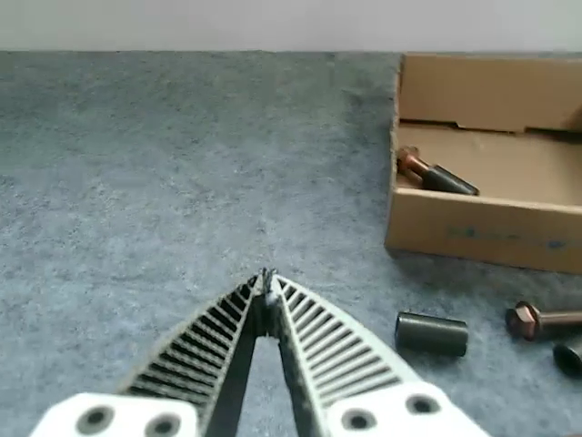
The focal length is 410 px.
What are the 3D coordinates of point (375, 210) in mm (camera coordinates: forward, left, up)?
(285, -58, 5)

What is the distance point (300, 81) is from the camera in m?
0.400

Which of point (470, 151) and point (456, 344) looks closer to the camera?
point (456, 344)

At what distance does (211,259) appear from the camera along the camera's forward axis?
264mm

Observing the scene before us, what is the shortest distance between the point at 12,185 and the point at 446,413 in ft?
1.160

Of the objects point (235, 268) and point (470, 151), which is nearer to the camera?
point (235, 268)

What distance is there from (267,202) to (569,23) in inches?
13.96

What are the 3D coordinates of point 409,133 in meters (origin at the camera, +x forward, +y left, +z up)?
(0.336, -0.097, 0.069)

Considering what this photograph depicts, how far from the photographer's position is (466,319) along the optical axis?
229 millimetres

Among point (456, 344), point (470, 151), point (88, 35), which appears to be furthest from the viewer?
point (88, 35)

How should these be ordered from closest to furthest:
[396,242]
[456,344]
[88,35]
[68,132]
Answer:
[456,344] < [396,242] < [68,132] < [88,35]

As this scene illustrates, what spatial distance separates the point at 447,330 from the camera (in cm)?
20.8

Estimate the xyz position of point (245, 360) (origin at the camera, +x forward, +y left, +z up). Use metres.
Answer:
(0.106, 0.012, -0.037)

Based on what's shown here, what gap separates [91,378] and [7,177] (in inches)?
7.86

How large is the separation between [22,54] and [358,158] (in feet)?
1.347

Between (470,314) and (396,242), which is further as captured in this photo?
(396,242)

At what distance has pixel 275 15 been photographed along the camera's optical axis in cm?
42.0

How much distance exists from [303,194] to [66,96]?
270mm

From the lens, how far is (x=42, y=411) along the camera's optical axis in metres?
0.207

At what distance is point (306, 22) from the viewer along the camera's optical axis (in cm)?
42.2

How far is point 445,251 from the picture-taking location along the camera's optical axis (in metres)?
0.253

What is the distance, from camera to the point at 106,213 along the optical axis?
0.296 m

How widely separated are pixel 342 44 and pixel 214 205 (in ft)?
0.814
